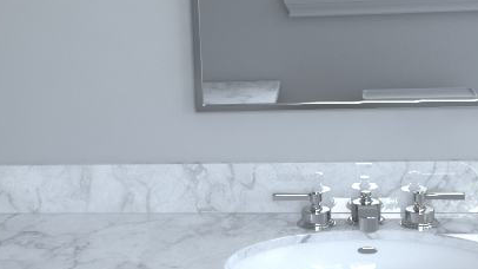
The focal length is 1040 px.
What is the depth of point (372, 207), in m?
2.071
